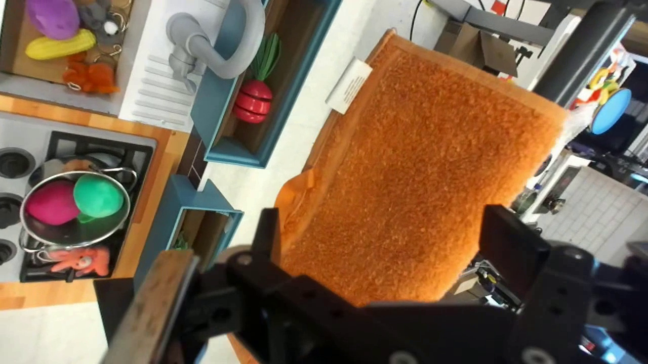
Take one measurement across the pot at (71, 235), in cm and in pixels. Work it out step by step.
True size: about 14.3 cm
Opposite edges: (77, 247), (79, 156)
Size in pixels = sqrt((79 - 77)^2 + (247 - 156)^2) = 91 px
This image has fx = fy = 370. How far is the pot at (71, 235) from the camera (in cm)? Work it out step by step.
Depth = focal length * true size / size in pixels = 370 * 14.3 / 91 = 58.1 cm
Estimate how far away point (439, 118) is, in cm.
23.5
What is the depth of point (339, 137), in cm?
29.4
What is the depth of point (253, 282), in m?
0.10
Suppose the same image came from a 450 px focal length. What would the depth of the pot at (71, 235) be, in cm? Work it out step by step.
Depth = focal length * true size / size in pixels = 450 * 14.3 / 91 = 70.7 cm
